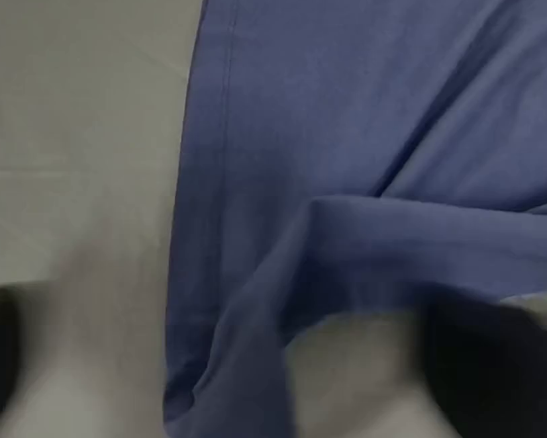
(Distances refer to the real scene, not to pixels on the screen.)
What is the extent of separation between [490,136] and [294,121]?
108mm

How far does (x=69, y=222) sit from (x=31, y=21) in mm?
166

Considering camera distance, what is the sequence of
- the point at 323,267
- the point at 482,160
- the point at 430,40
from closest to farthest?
the point at 323,267, the point at 482,160, the point at 430,40

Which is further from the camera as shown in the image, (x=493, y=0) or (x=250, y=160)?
(x=493, y=0)

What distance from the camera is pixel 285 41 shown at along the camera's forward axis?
0.209 meters

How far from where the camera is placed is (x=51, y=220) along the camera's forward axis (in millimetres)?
161

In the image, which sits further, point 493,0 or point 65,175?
point 493,0

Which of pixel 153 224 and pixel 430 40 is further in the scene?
pixel 430 40

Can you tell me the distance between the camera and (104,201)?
0.167m

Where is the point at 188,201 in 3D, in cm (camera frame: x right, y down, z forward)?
(-3.7, -0.7, 16.8)

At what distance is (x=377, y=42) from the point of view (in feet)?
0.692

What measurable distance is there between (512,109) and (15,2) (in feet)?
1.178

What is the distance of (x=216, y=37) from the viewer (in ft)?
0.678

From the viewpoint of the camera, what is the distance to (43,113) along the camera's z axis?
181 millimetres

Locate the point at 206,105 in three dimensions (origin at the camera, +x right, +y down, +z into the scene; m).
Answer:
(-0.035, -0.058, 0.189)

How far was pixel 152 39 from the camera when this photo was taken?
8.07 inches

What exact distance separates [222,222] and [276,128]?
56 millimetres

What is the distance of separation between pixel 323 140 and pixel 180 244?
8.4cm

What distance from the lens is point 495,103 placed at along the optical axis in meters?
0.191

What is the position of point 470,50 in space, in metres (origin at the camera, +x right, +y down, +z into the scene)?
(0.131, -0.099, 0.211)

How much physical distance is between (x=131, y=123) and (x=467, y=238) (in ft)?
0.558

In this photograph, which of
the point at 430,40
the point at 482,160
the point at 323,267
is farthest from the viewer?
the point at 430,40

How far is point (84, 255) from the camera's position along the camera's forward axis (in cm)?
15.7
